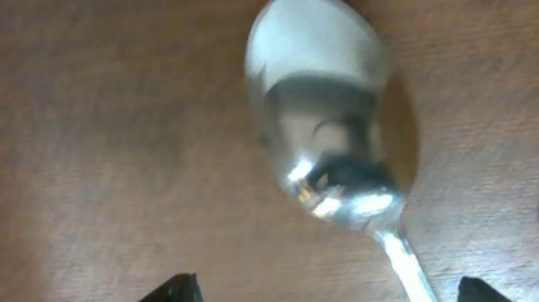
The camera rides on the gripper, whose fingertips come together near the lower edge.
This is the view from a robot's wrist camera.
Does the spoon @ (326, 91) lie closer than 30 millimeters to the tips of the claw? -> No.
